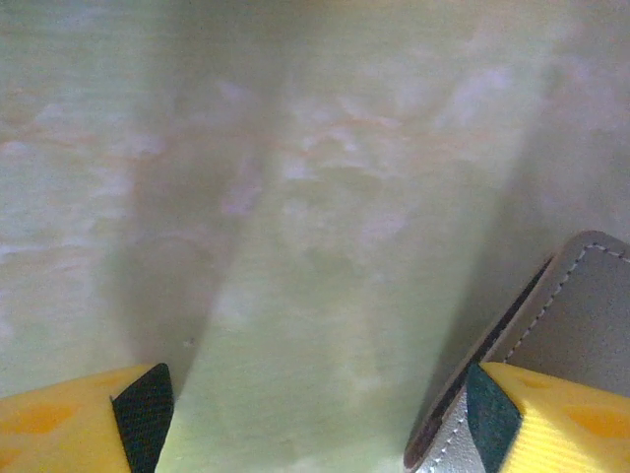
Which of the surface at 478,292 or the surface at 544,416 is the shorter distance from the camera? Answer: The surface at 478,292 and the surface at 544,416 differ in depth, and the closer of them is the surface at 544,416.
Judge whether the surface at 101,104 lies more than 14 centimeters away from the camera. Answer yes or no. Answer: No
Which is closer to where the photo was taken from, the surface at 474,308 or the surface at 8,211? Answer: Comparing how far the surface at 474,308 and the surface at 8,211 are from the camera, the nearer is the surface at 8,211.
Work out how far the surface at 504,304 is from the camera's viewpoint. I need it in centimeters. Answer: The picture puts the surface at 504,304 at a depth of 11.5 centimeters.
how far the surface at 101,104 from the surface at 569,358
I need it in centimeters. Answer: distance from the surface at 101,104 to the surface at 569,358 is roughly 13.3 centimeters
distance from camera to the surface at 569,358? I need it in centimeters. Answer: The distance between the lens and the surface at 569,358 is 10.2 centimeters.
